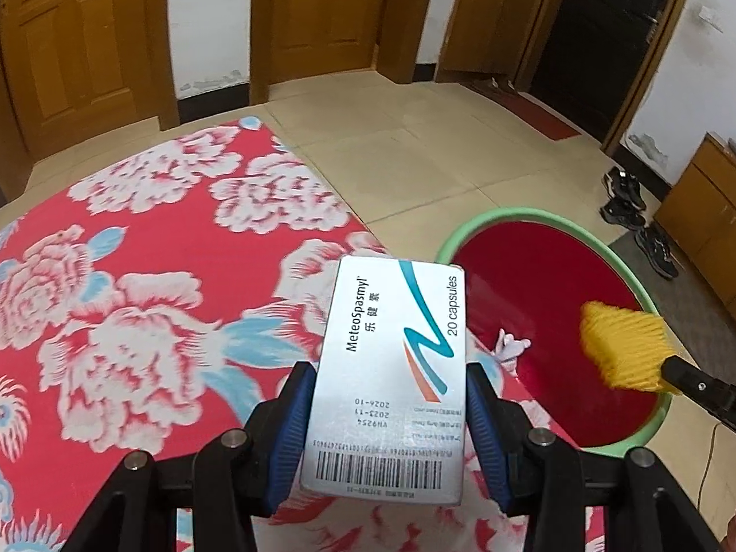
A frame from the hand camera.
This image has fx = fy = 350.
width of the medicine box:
5 centimeters
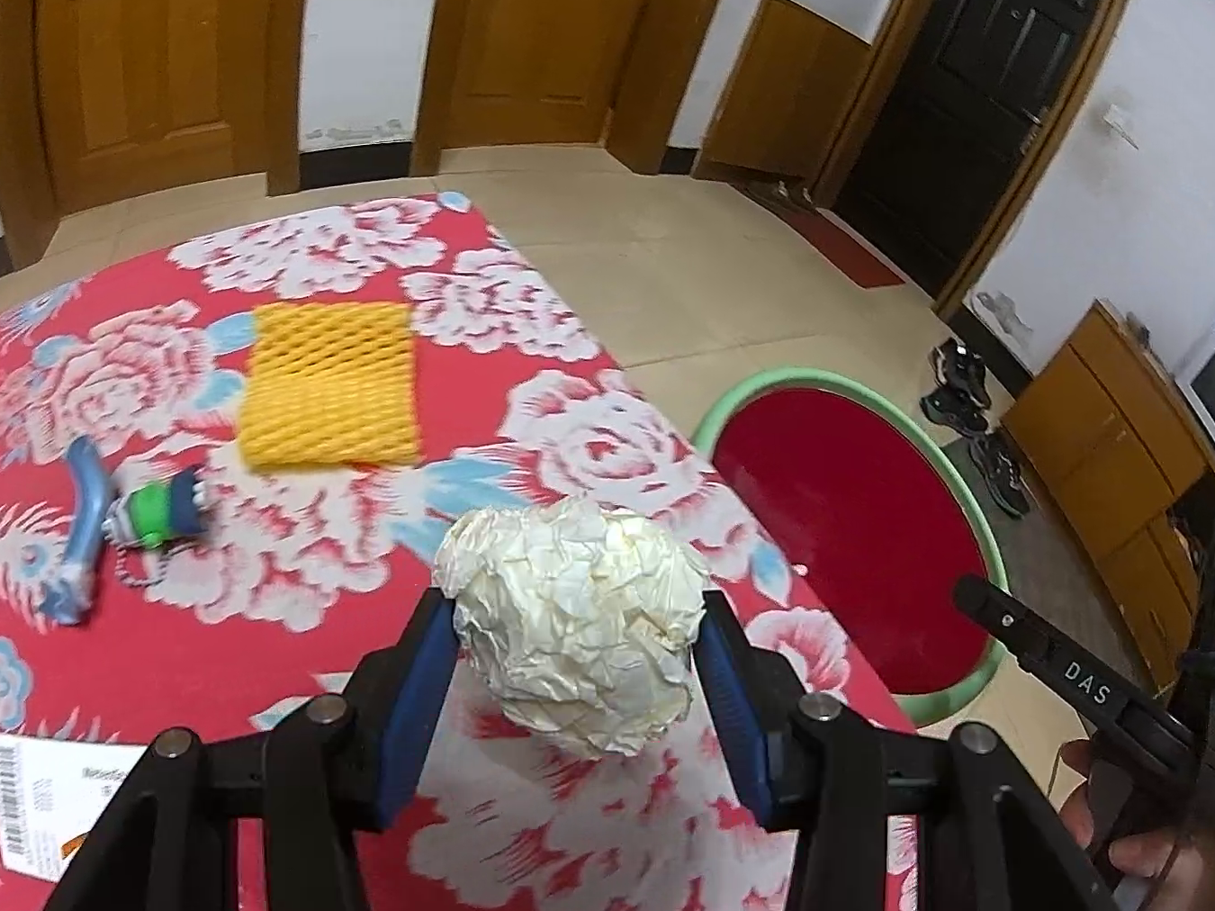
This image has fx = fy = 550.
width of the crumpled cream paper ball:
5 centimeters
